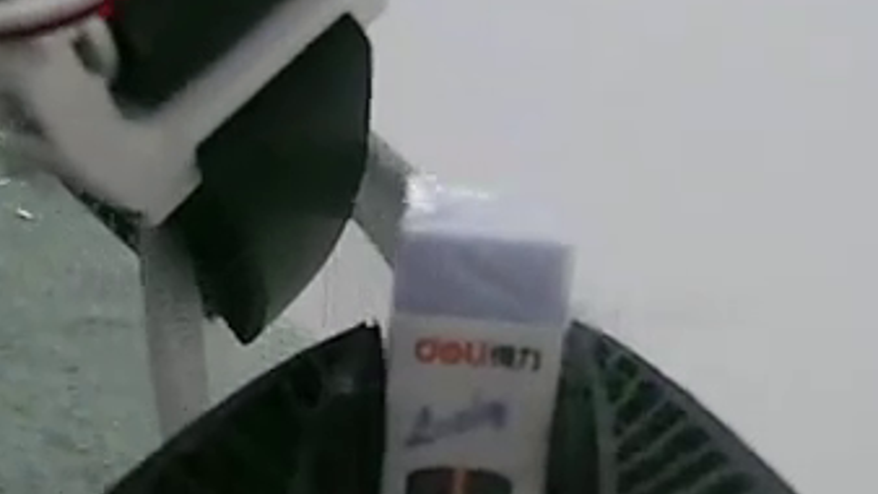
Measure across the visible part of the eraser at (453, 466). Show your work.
Physical size ~ 1.7 cm
Edge pixels: (384, 460), (544, 475)
Apparent size = sqrt((544 - 384)**2 + (475 - 460)**2) = 161 px
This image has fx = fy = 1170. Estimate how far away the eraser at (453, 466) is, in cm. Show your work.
Distance from the camera = focal length * physical size / apparent size = 1170 * 1.7 / 161 = 12.4 cm
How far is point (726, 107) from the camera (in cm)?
49.9
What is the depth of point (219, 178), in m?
0.126
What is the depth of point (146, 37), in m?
0.108
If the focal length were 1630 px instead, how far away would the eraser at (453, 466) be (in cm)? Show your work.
Distance from the camera = focal length * physical size / apparent size = 1630 * 1.7 / 161 = 17.2 cm
